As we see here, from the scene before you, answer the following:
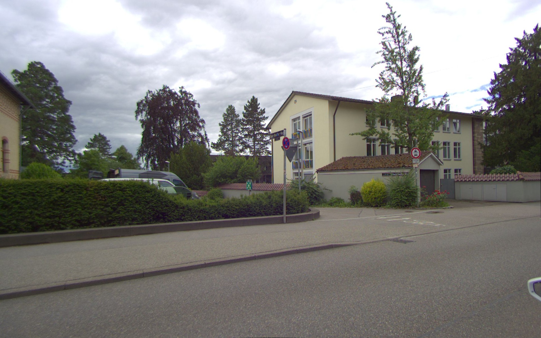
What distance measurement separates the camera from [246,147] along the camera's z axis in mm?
63573

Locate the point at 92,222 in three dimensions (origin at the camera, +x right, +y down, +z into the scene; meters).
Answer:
(-4.57, 1.24, 7.04)

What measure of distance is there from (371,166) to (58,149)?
175ft

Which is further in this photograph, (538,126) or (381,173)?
(538,126)

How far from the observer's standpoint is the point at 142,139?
2027 inches

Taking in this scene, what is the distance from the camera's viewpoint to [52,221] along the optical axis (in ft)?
22.0

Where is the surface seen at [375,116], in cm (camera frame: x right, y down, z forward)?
(1011, -516, 2731)

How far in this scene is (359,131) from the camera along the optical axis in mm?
23308

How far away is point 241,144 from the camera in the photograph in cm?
6241

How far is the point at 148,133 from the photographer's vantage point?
1899 inches

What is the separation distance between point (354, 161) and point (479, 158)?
1639cm

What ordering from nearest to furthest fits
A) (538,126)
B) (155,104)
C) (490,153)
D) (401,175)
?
(401,175) < (538,126) < (490,153) < (155,104)

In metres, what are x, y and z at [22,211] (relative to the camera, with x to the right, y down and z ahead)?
(-5.69, 0.88, 6.32)

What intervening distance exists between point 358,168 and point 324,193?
119 inches

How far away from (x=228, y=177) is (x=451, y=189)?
18.9m

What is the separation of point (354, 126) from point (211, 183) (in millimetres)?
15312

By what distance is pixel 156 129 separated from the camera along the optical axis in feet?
151

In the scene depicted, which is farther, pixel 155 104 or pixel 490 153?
pixel 155 104

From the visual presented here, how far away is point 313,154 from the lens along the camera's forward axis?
26.9m

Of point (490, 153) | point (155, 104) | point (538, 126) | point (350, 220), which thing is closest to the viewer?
point (350, 220)

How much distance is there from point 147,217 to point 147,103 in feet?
156

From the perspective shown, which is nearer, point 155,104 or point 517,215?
point 517,215

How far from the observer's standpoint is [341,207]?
15.3 meters
